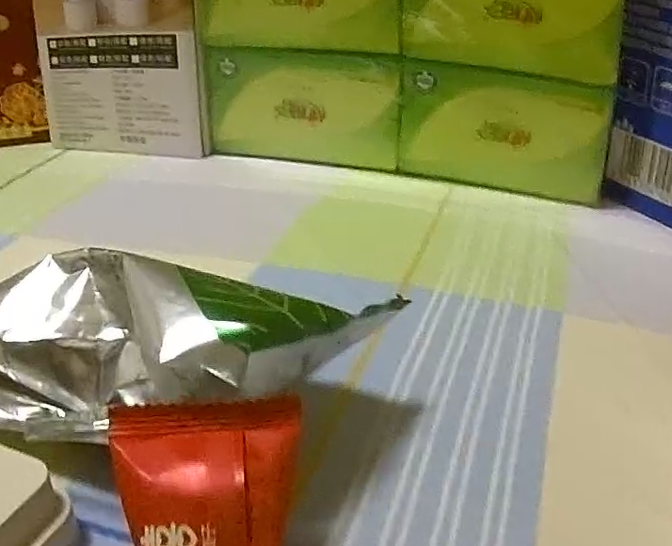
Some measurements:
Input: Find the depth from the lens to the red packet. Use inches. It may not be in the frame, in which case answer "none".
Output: about 5.9 inches
